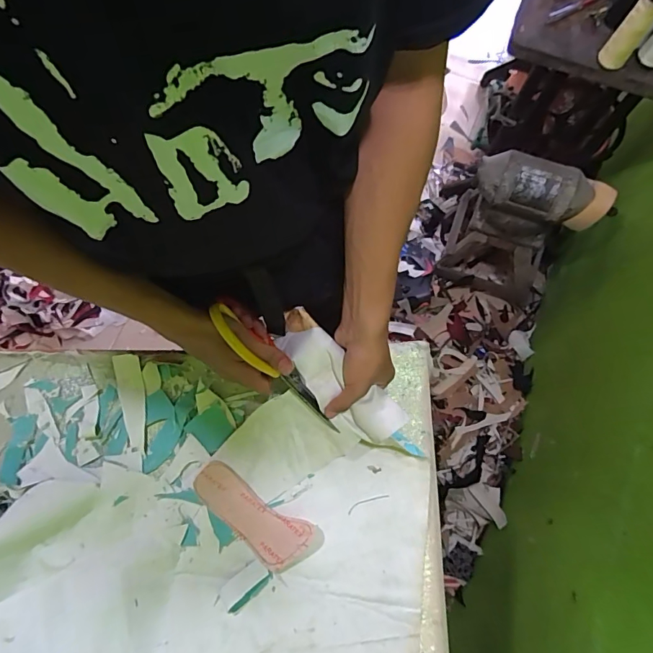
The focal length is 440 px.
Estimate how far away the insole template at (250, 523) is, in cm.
54.6
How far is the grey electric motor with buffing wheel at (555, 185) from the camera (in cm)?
100.8
